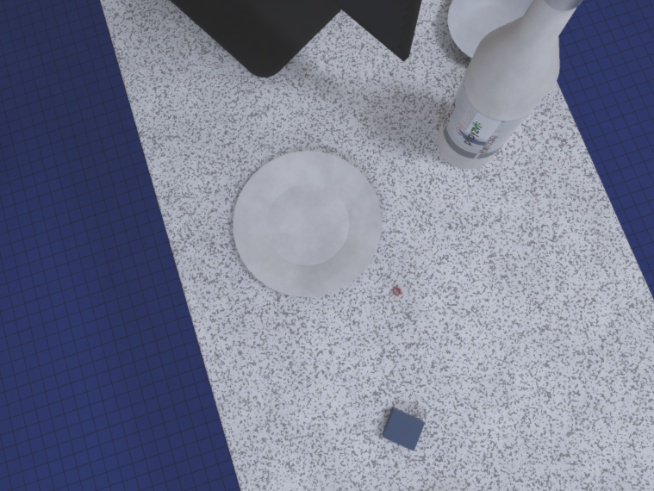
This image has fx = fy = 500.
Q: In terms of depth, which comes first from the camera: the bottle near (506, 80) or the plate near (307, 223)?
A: The bottle, I think.
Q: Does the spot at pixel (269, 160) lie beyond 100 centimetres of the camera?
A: No
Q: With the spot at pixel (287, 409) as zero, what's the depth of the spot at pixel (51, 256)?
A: 94.7 centimetres more distance.
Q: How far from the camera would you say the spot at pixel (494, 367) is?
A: 58.7 centimetres or so.
